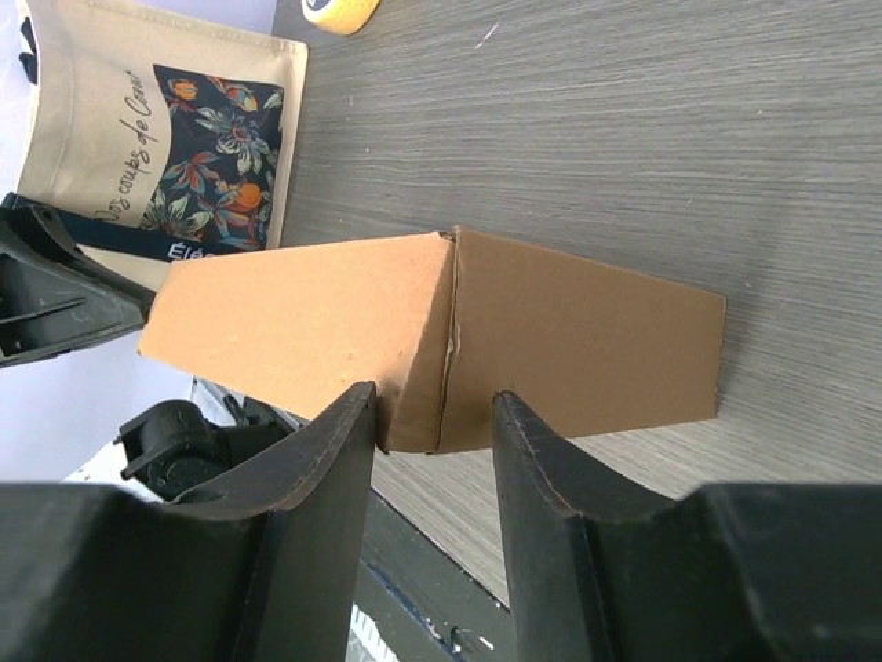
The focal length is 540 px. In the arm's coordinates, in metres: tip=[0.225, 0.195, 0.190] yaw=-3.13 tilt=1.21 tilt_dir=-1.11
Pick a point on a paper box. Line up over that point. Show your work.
Paper box: pixel (463, 316)
Where the gripper would land: (433, 395)
Error right in the picture ≈ 0.011 m
Error up in the picture ≈ 0.021 m
Picture right, in the arm's axes = (cos(yaw), sin(yaw)) = (cos(-3.13), sin(-3.13)) = (-1.000, -0.012)
Picture up, in the arm's axes = (-sin(yaw), cos(yaw)) = (0.012, -1.000)
Move = error right × picture right + error up × picture up = 0.011 × (-1.000, -0.012) + 0.021 × (0.012, -1.000) = (-0.011, -0.021) m
Goal = tip + move = (0.225, 0.195) + (-0.011, -0.021) = (0.214, 0.174) m
Distance to move = √((-0.011)² + (-0.021)²) = 0.024 m
Lined up before moving (within 0.02 m)? 0.024 ≥ 0.02, so no
